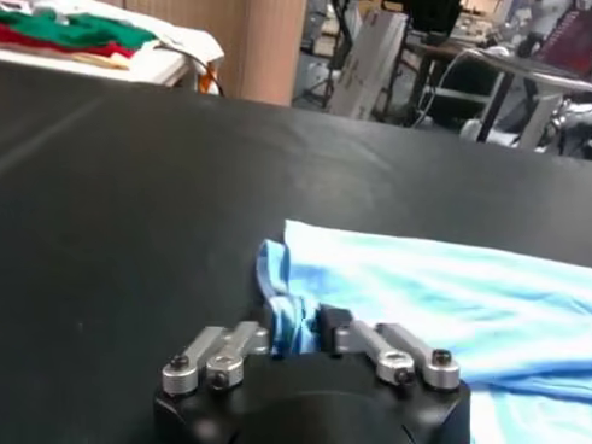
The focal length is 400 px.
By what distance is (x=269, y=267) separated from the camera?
0.880ft

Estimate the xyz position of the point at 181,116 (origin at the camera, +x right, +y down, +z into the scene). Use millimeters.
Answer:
(-141, -129, 481)

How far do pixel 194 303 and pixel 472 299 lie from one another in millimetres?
177

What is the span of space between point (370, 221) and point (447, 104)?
3.848 meters

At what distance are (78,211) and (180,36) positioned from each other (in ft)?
2.396

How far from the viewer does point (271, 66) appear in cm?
154.0

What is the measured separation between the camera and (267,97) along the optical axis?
5.305ft

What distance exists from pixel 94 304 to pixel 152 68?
1.786 ft

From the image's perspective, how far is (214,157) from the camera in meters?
0.402

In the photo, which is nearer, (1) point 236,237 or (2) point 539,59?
(1) point 236,237

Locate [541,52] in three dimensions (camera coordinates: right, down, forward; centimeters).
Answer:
(107.6, -74.1, 175.7)

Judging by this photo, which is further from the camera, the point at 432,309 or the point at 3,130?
the point at 3,130

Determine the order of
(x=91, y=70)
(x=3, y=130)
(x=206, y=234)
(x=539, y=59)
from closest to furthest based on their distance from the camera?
1. (x=206, y=234)
2. (x=3, y=130)
3. (x=91, y=70)
4. (x=539, y=59)

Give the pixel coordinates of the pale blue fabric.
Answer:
(288, 317)

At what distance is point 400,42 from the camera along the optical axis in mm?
2151

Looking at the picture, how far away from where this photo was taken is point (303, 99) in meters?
3.483

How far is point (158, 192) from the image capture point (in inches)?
12.97

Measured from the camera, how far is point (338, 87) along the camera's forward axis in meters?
3.022
